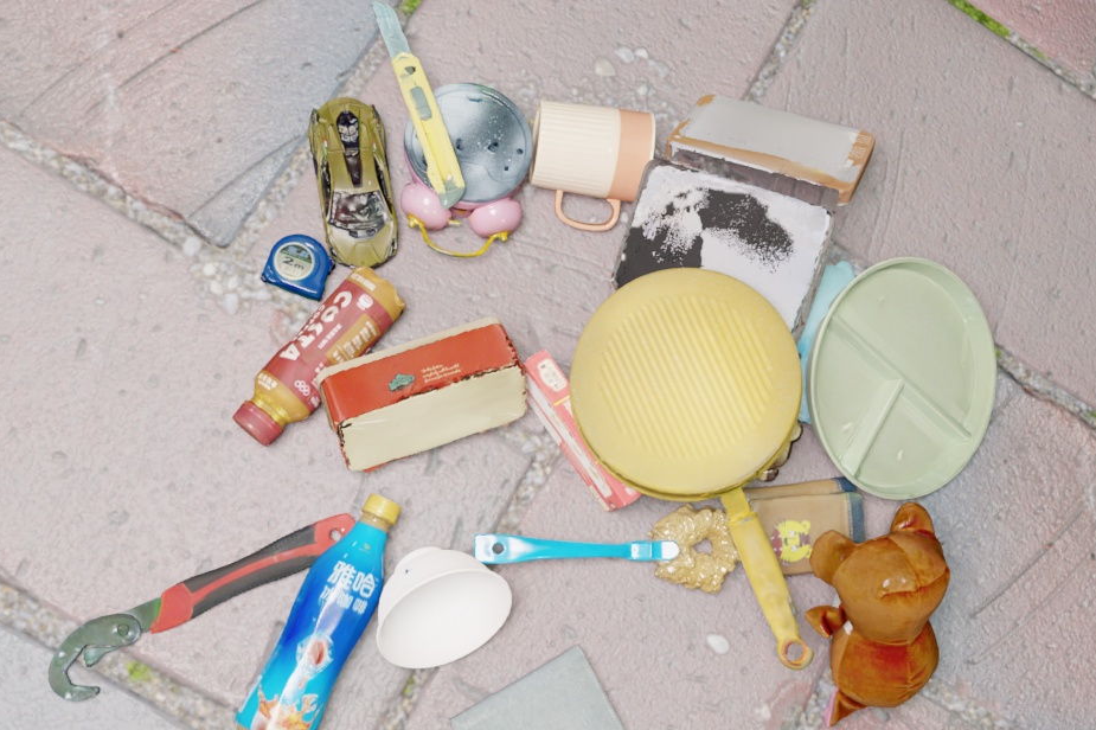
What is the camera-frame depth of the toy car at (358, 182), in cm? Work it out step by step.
Edge pixels: (340, 96), (368, 267)
True size across the view ~ 15.7 cm
Apparent size = sqrt((368 - 340)**2 + (267 - 96)**2) = 173 px
Focal length ~ 1090 px
Depth = focal length * true size / apparent size = 1090 * 15.7 / 173 = 98.9 cm
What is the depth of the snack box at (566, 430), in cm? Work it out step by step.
Edge pixels: (527, 358), (621, 508)
True size across the view ~ 15.8 cm
Apparent size = sqrt((621 - 527)**2 + (508 - 358)**2) = 177 px
Depth = focal length * true size / apparent size = 1090 * 15.8 / 177 = 97.3 cm
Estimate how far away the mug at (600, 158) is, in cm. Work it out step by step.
Edge pixels: (590, 105), (590, 232)
True size across the view ~ 11.9 cm
Apparent size = 232 - 105 = 127 px
Depth = focal length * true size / apparent size = 1090 * 11.9 / 127 = 102.1 cm
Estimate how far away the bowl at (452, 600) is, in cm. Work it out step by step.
Edge pixels: (377, 608), (512, 608)
True size across the view ~ 11.4 cm
Apparent size = 512 - 377 = 135 px
Depth = focal length * true size / apparent size = 1090 * 11.4 / 135 = 92.0 cm
